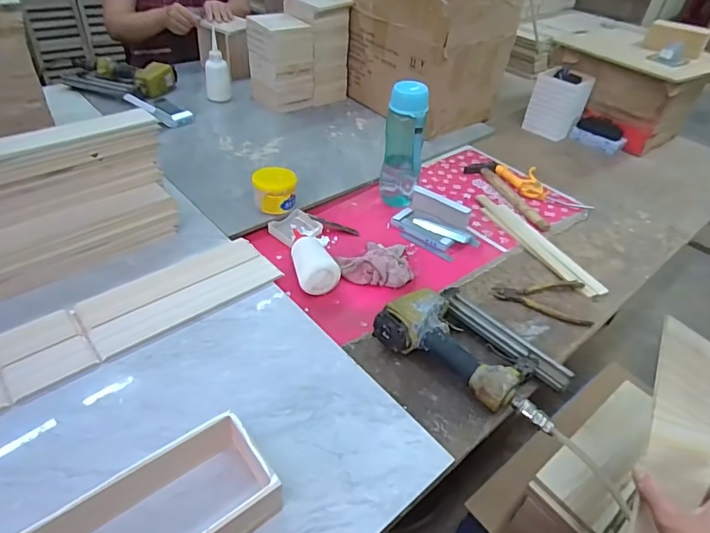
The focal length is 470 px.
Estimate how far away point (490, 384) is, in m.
0.609
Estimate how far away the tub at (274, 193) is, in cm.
86.6
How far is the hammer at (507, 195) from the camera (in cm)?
100.3
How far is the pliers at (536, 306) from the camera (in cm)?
76.5
